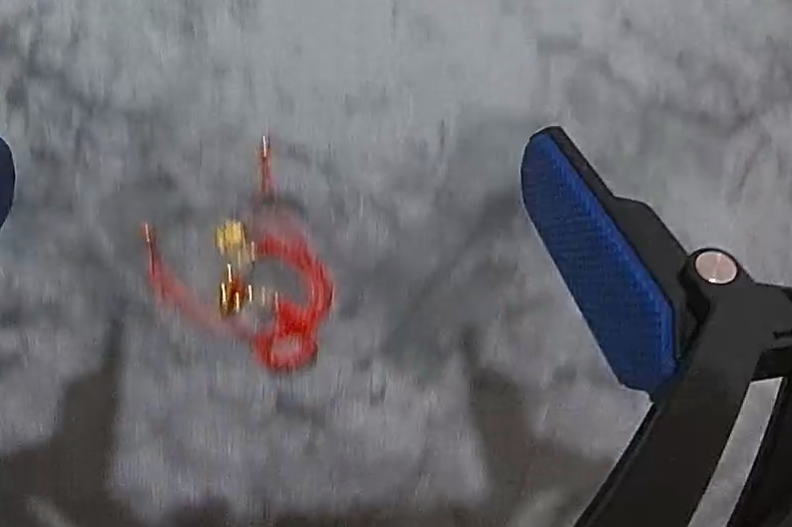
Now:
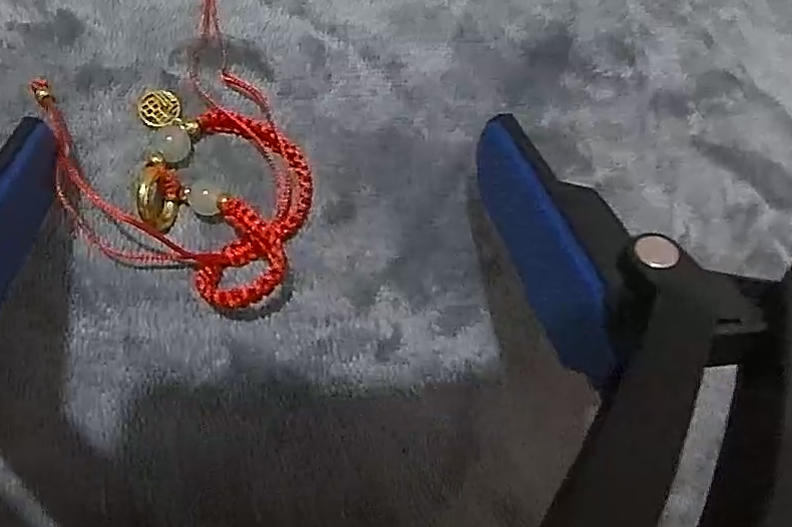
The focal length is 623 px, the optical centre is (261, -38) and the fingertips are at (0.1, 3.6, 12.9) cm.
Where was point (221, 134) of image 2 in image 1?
[273, 253]
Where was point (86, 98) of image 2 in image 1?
[180, 227]
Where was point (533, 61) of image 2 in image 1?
[491, 209]
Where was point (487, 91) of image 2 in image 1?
[455, 231]
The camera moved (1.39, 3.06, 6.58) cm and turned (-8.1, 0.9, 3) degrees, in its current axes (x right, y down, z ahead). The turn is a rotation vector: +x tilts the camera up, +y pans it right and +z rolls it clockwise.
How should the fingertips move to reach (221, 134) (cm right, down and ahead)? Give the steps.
In image 1: (273, 253)
Lens distortion: large, but it mostly cancels out here
Without the rotation = (273, 253) rotated by (8.1, -0.9, -3) degrees = (275, 151)
Shift in x = 275 - 221 = 54 px
Pixels from centre = 275 - 261 = 14 px
Depth = (focal length * move right - pixels from centre * move ahead) / shift = (623 * 1.39 - 14 * 6.58) / 54 = (865.97 - 92.12) / 54 = 773.85 / 54 = 14.3 cm
Right of the camera: about -1.0 cm
Down from the camera: about 4.1 cm
From the fingertips = (right, down, depth) - fingertips = (-1.0, 4.1, 14.3) - (0.1, 3.6, 12.9) = (-1.1, 0.5, 1.4) cm
Between the fingers? maybe
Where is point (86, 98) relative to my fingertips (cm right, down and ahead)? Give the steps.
In image 1: (180, 227)
Lens distortion: large, but it mostly cancels out here
Without the rotation = (180, 227) rotated by (8.1, -0.9, -3) degrees = (185, 133)
Shift in x = 185 - 86 = 99 px
Pixels from centre = 185 - 261 = -76 px
Depth = (focal length * move right - pixels from centre * move ahead) / shift = (623 * 1.39 - (-76) * 6.58) / 99 = (865.97 - (-500.08)) / 99 = 1366.05 / 99 = 13.8 cm
Right of the camera: about -4.1 cm
Down from the camera: about 3.2 cm
From the fingertips = (right, down, depth) - fingertips = (-4.1, 3.2, 13.8) - (0.1, 3.6, 12.9) = (-4.2, -0.4, 0.9) cm
Between the fingers? maybe
